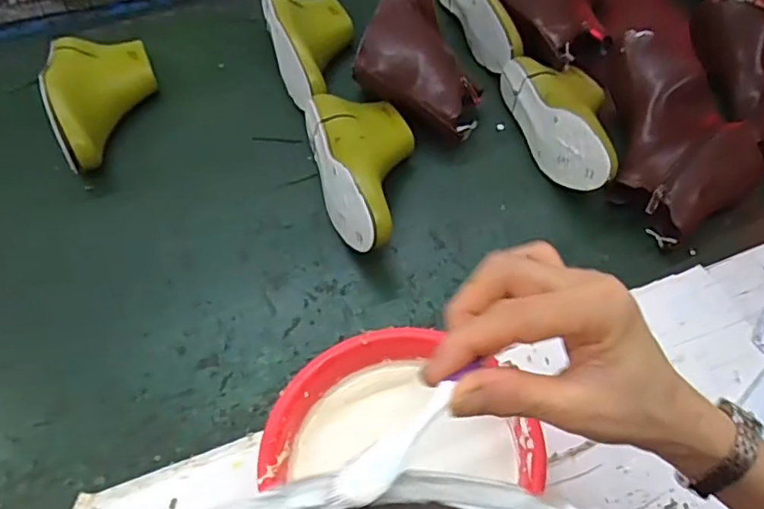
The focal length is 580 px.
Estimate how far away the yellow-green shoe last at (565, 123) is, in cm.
70.0
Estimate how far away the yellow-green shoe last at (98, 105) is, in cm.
69.8
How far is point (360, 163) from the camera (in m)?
0.602
